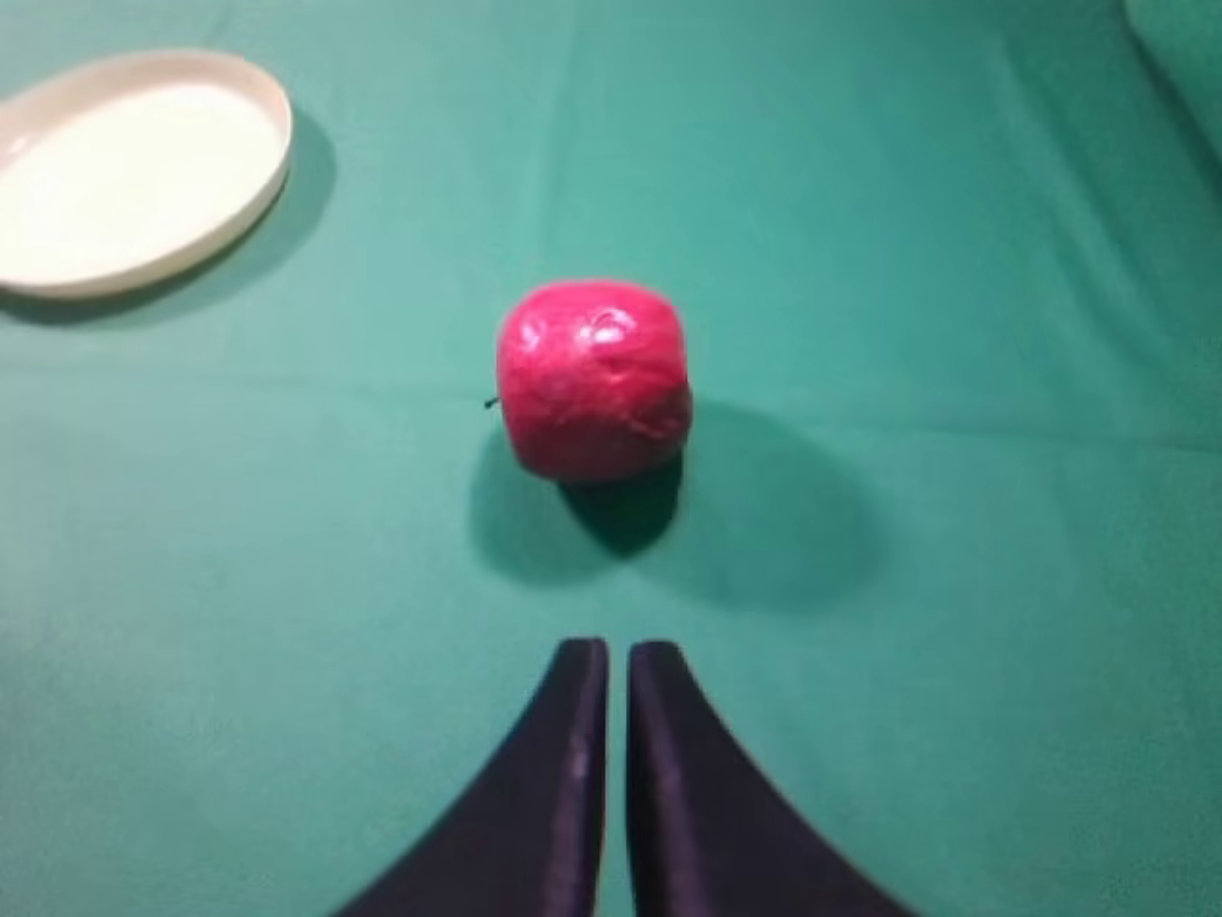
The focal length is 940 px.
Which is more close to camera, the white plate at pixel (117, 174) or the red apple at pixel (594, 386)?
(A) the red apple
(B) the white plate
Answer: A
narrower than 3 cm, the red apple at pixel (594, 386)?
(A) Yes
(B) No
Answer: B
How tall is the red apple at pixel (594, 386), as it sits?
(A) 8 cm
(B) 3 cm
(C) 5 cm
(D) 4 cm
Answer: A
